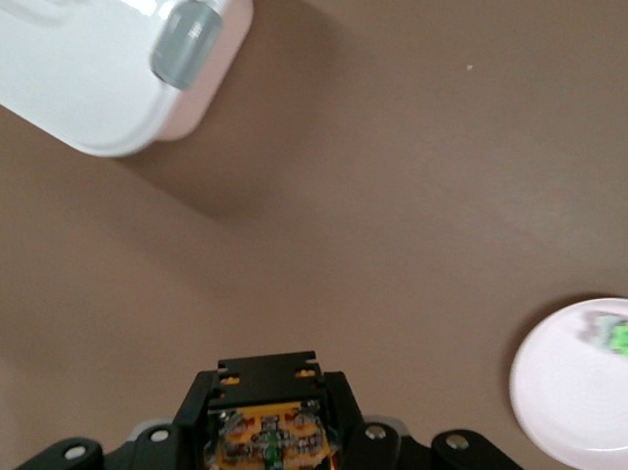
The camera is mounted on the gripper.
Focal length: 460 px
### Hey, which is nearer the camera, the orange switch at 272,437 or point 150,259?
The orange switch at 272,437

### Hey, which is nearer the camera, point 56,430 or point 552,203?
Point 552,203

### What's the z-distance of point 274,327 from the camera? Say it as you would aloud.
Five hundred twenty-three millimetres

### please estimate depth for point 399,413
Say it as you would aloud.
Five hundred fifteen millimetres

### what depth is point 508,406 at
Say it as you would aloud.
Four hundred ninety-nine millimetres

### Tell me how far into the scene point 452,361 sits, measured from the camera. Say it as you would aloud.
Five hundred two millimetres

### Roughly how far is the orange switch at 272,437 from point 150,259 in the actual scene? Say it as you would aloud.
Four hundred fifty millimetres

